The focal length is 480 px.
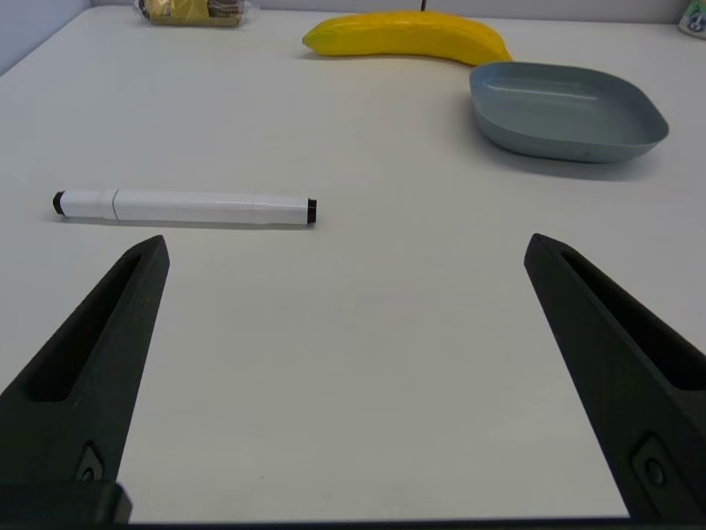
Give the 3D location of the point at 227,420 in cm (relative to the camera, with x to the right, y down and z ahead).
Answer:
(-5.1, 6.3, 18.7)

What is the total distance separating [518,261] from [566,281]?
0.17 m

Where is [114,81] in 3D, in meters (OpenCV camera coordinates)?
(-0.217, -0.167, 0.415)

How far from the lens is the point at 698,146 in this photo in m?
0.38

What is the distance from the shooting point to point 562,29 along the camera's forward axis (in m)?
0.57

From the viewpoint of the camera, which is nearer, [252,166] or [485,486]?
[485,486]

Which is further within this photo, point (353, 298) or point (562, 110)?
point (562, 110)

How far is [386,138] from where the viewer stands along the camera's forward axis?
36.5 centimetres

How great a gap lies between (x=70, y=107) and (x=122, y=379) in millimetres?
377

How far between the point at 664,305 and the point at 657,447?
0.678ft

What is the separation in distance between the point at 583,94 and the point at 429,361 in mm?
318

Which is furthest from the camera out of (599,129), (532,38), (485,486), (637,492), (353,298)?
(532,38)

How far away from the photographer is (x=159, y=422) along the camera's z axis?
184 mm

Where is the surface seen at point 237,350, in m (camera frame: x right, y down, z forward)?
(-0.053, 0.039, 0.213)

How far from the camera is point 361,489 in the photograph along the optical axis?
171mm

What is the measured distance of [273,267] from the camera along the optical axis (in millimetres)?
256

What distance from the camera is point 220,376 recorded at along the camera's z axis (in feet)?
0.66

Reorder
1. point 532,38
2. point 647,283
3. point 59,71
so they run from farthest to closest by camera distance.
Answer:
point 532,38, point 59,71, point 647,283

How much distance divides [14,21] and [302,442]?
497mm

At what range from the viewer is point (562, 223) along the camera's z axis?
0.30 m

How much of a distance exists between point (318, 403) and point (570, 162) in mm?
265

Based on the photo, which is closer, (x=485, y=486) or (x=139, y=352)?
(x=139, y=352)

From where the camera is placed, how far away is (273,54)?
0.47 m
